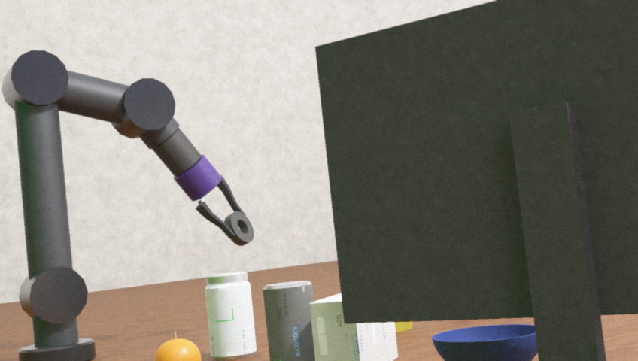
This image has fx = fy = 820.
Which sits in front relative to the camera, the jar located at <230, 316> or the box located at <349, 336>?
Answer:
box
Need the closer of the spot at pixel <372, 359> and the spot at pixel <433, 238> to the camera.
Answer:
spot at pixel <433, 238>
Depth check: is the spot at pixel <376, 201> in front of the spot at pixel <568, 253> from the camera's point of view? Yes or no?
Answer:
No
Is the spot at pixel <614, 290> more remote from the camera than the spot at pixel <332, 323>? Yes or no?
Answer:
No
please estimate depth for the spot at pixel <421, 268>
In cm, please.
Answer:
86.5
